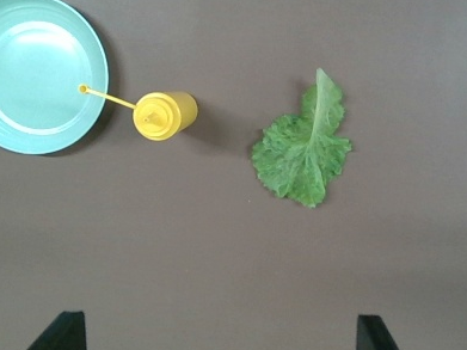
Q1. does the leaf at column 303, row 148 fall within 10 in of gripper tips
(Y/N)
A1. N.

